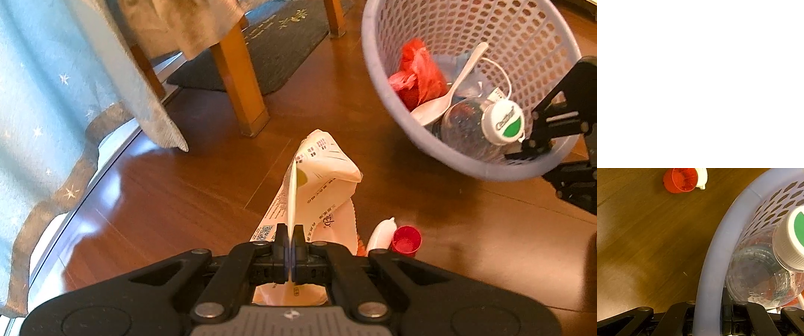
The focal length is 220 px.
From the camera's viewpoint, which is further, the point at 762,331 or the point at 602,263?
the point at 602,263

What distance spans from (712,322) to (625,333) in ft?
0.115

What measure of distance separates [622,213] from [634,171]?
5.4cm

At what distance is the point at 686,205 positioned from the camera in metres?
0.300

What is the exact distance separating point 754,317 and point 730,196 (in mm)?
283

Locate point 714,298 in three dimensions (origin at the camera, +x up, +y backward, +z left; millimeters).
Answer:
(-19, -90, -5)

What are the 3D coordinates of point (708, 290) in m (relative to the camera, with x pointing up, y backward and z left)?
(-0.016, -0.091, -0.003)

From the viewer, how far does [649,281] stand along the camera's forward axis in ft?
0.912

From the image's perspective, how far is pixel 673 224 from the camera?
0.291 m

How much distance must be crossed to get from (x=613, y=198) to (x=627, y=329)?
0.209 meters

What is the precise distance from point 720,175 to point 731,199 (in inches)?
1.69

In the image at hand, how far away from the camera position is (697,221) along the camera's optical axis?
31.0 cm

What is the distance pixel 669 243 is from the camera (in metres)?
0.290

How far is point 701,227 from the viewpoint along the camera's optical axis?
31.5cm

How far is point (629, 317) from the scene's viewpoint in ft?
0.277

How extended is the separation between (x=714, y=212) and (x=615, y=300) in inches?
7.31

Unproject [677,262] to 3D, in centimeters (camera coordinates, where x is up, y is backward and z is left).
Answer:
(-1.4, -29.7, 3.1)

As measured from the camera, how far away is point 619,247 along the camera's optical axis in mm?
254

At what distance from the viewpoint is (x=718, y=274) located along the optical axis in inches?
3.64

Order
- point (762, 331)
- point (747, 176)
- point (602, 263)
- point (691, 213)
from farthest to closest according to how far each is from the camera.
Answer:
point (747, 176), point (691, 213), point (602, 263), point (762, 331)

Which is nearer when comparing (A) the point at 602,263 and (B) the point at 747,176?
(A) the point at 602,263

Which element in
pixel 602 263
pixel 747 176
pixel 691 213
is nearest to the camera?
pixel 602 263
